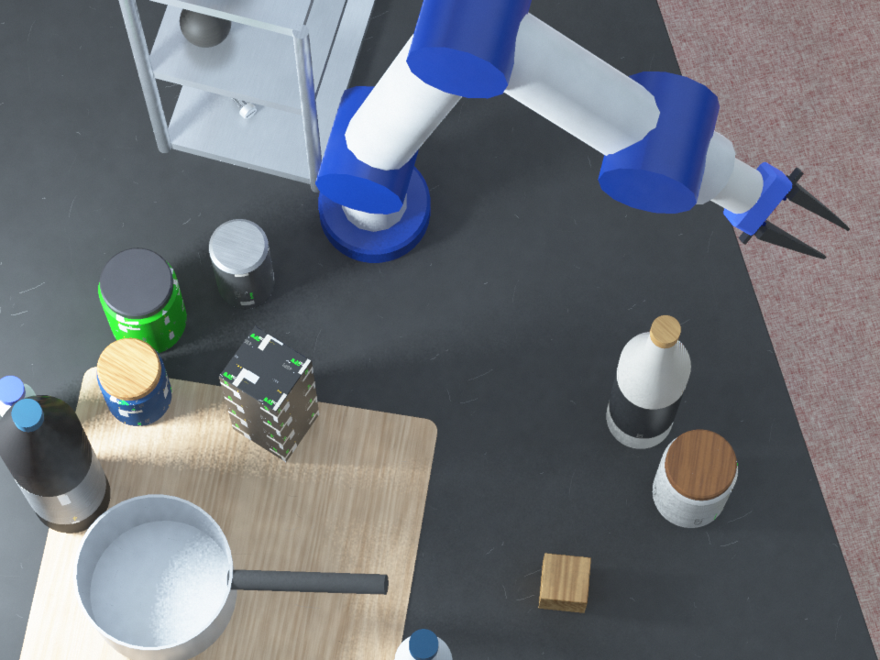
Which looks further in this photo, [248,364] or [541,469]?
[541,469]

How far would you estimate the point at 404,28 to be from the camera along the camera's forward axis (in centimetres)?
278.8

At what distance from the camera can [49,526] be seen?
2567 mm

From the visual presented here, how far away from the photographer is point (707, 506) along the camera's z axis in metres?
2.49

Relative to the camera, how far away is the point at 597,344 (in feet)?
8.72

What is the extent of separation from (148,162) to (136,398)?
338 mm

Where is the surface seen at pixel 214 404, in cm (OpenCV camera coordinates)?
(-25.6, 8.5, 262.7)

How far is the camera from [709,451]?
8.161 feet

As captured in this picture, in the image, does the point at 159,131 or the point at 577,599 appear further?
the point at 159,131

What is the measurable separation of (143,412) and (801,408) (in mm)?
1325

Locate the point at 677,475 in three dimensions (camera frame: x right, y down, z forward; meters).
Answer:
(0.255, 0.156, 2.478)

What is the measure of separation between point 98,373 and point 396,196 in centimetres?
38.0

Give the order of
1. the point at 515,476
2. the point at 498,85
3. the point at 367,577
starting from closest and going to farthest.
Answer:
the point at 498,85
the point at 367,577
the point at 515,476

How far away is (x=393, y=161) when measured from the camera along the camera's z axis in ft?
8.07

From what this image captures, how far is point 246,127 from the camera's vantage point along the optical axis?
8.944 feet

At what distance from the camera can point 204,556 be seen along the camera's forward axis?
8.414ft

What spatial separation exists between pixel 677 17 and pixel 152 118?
53.76 inches
